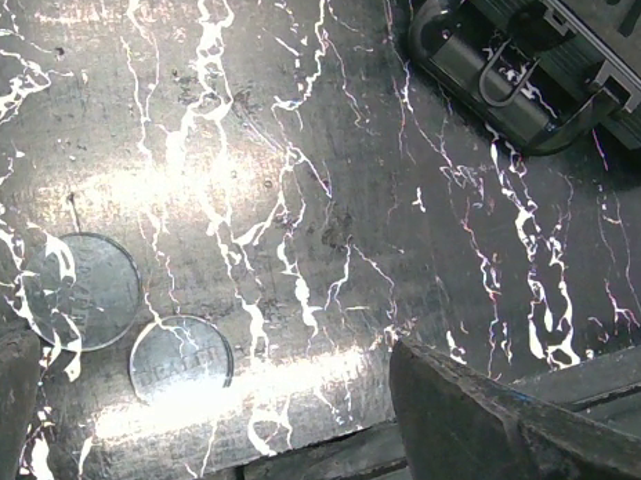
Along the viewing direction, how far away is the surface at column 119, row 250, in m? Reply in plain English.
Approximately 0.314 meters.
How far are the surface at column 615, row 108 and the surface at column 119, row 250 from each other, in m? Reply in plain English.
About 0.325 meters apart.
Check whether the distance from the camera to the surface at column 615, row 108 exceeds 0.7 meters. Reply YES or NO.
NO
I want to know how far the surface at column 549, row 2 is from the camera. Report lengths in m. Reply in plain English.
Around 0.390 meters.
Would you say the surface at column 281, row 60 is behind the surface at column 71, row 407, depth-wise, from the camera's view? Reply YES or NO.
YES
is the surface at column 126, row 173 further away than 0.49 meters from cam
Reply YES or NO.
NO
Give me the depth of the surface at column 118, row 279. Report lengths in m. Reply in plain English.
I'd estimate 0.312 meters.
